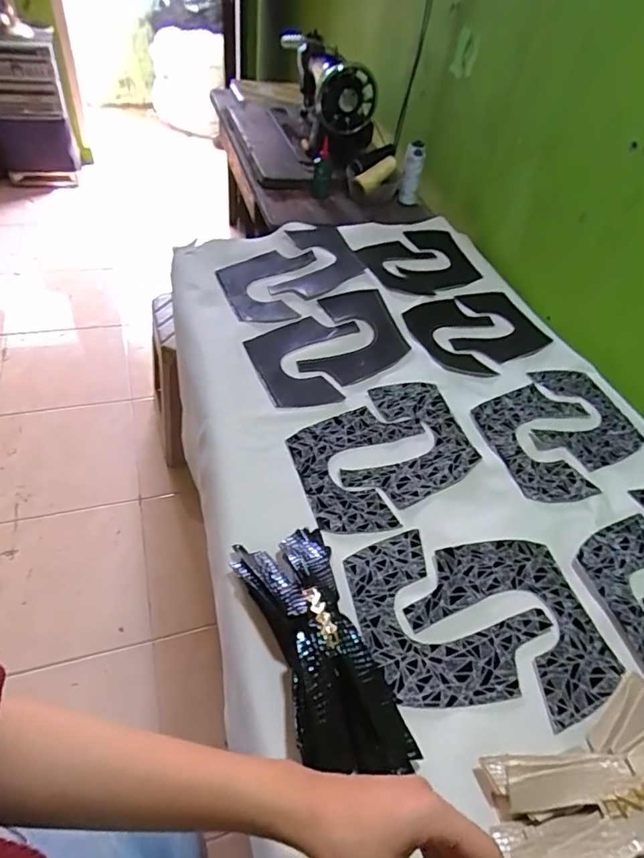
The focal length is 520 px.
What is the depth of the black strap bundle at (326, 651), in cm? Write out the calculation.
Opposite edges: (291, 533), (400, 774)
Physical span ≈ 25.0 cm
Span in pixels = √((400 - 291)² + (774 - 533)²) = 265 px
Distance = focal length × physical span / span in pixels = 520 × 25.0 / 265 = 49.1 cm
